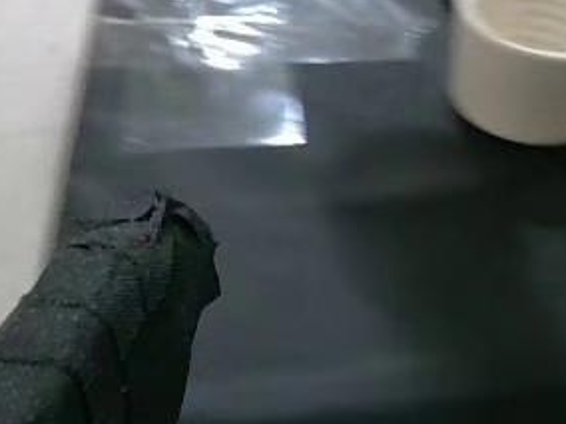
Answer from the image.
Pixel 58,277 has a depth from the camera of 8.1 cm.
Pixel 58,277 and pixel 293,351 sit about 10.6 cm from each other.
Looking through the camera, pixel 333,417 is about 17.7 cm away.
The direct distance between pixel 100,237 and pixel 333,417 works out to 10.3 cm.
